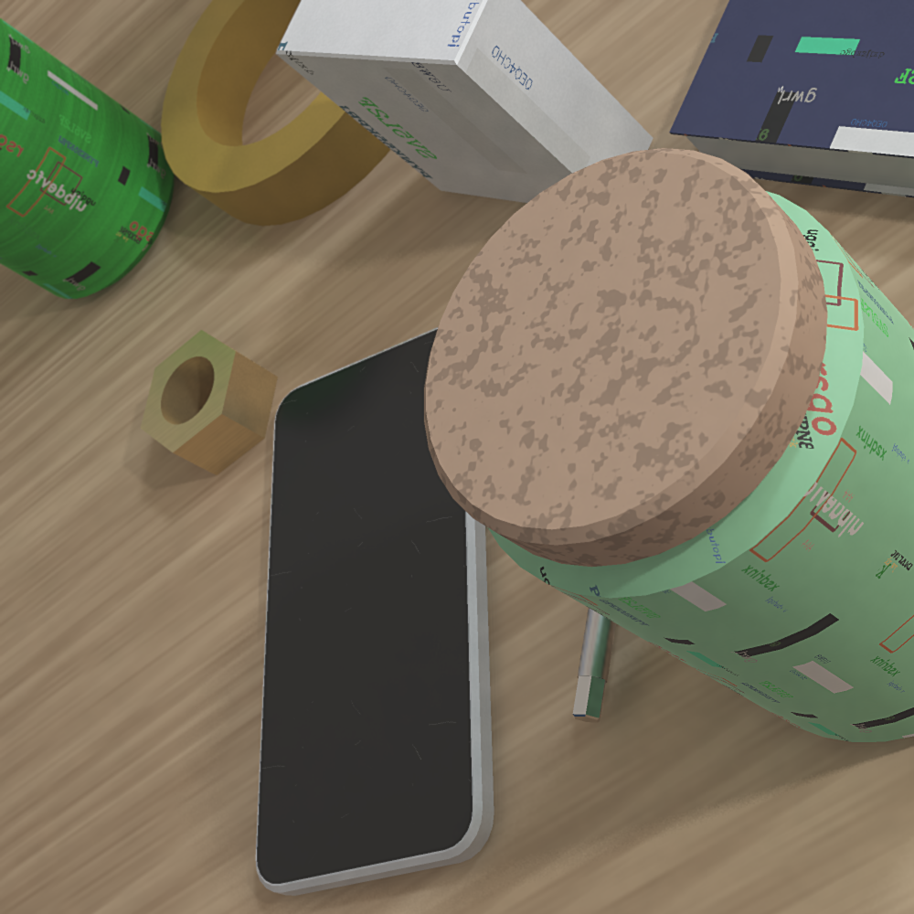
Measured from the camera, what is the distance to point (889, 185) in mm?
394

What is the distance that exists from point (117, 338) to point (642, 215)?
0.350 m

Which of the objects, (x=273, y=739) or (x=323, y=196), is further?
(x=323, y=196)

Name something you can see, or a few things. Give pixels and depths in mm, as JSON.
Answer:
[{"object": "jar", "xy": [695, 431], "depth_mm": 243}]

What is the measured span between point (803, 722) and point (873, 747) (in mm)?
21

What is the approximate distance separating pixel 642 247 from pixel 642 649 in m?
0.149

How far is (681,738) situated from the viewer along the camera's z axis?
37.1 cm

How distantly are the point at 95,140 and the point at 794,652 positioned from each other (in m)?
0.365

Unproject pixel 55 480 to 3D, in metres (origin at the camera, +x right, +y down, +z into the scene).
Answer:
(-0.147, 0.009, 0.568)

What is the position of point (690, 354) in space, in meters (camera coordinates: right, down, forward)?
(0.038, -0.017, 0.249)

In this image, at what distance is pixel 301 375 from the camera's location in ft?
1.663

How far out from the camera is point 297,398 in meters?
0.491

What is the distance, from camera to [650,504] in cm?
24.4

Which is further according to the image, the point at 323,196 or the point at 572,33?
the point at 323,196

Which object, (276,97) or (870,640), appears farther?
(276,97)

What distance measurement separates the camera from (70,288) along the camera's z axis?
1.926ft

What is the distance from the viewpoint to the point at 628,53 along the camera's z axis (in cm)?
47.2

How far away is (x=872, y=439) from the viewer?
25.8 centimetres
